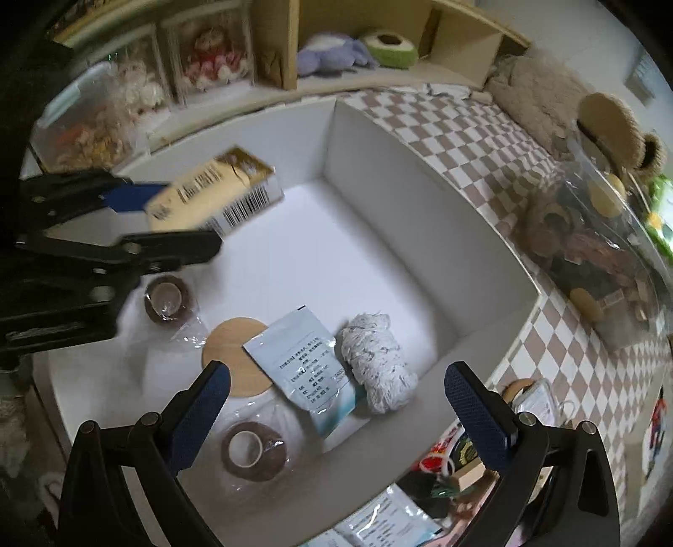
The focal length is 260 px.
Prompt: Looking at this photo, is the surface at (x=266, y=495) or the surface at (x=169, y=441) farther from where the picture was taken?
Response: The surface at (x=266, y=495) is the more distant one.

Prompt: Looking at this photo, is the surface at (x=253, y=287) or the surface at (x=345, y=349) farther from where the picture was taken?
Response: The surface at (x=253, y=287) is the more distant one.

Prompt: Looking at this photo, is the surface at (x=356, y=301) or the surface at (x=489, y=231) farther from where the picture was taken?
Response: The surface at (x=356, y=301) is the more distant one.

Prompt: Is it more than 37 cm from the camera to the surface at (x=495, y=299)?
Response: Nope

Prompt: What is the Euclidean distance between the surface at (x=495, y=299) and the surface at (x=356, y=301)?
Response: My estimate is 13 cm.

